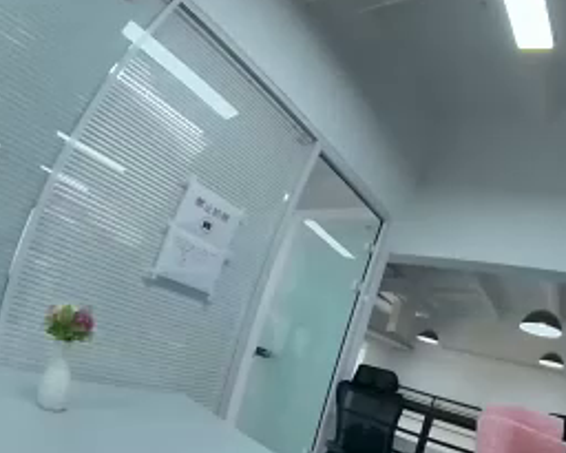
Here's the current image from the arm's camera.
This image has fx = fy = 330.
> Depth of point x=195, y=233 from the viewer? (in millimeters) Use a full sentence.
The distance between the lens and point x=195, y=233 is 1819 millimeters.
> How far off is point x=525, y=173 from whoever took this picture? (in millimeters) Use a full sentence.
Relative to the camera, point x=525, y=173 sits at a depth of 2421 millimeters.
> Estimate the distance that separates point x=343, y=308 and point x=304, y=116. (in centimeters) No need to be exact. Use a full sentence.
The Euclidean distance from point x=343, y=308 to point x=304, y=116 measures 142 centimeters.
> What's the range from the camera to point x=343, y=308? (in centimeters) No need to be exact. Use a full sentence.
The z-distance from the camera to point x=343, y=308 is 262 centimeters.
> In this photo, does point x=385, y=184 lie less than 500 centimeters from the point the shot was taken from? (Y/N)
Y
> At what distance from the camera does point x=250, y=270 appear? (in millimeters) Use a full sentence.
Seen from the camera, point x=250, y=270 lies at a depth of 2015 millimeters.
